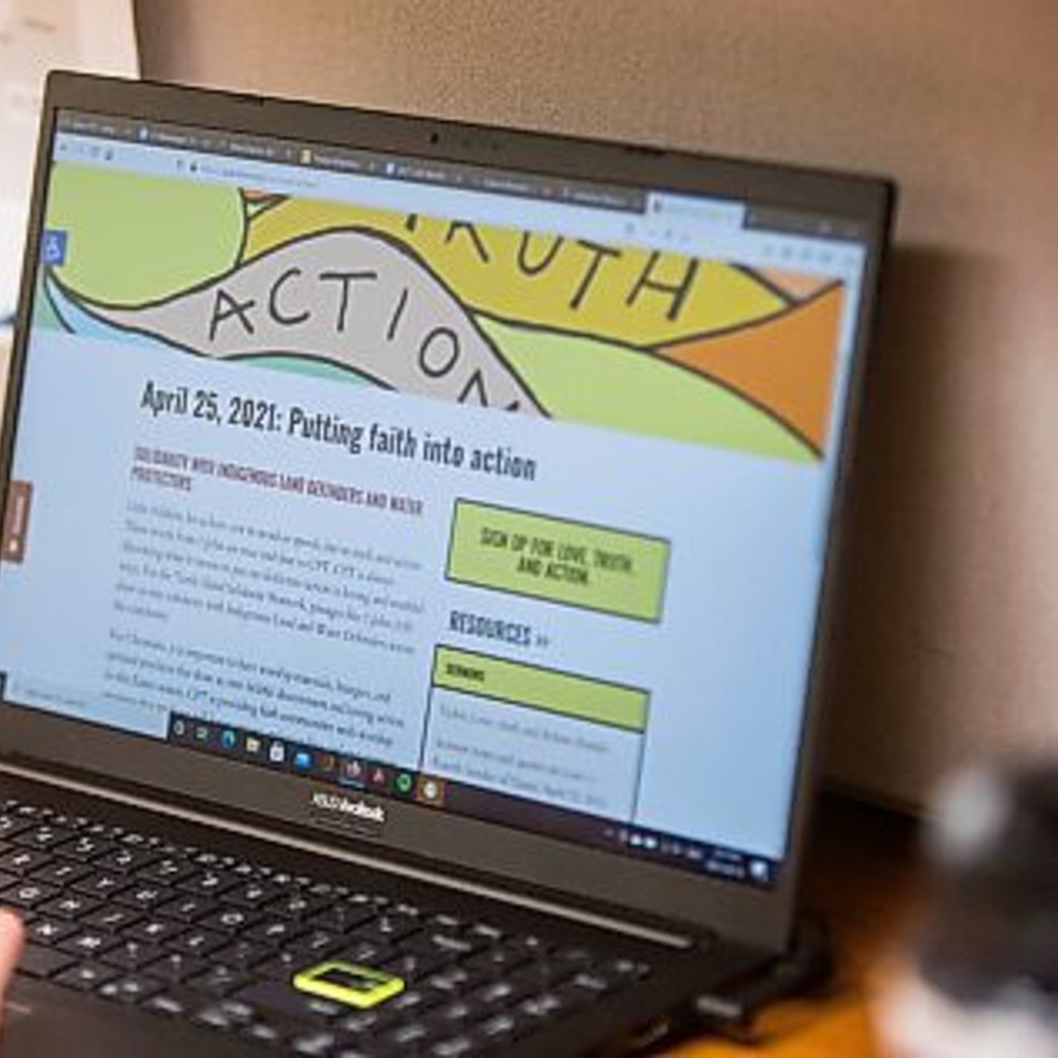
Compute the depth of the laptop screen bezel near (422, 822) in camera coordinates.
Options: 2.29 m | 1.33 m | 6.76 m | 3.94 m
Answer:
1.33 m
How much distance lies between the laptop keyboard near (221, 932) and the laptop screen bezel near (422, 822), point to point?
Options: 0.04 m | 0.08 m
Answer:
0.08 m
